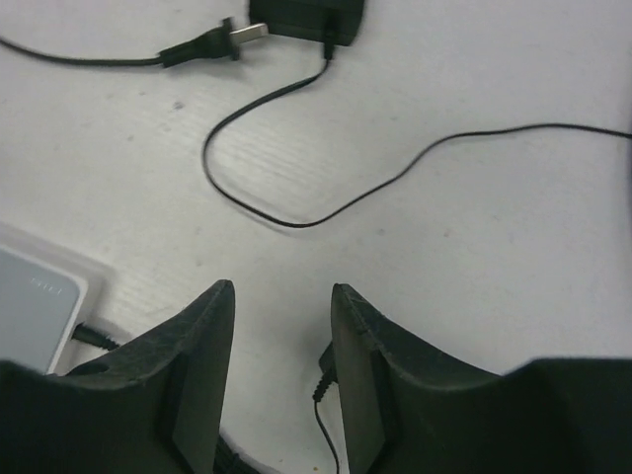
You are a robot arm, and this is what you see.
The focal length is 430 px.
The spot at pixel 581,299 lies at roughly 25.9 cm from the camera.
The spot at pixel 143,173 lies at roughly 22.8 cm from the camera.
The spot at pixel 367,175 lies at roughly 24.3 cm from the camera.
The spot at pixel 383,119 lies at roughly 24.4 cm from the camera.
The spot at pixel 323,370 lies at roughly 24.1 cm from the camera.
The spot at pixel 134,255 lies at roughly 22.8 cm from the camera.
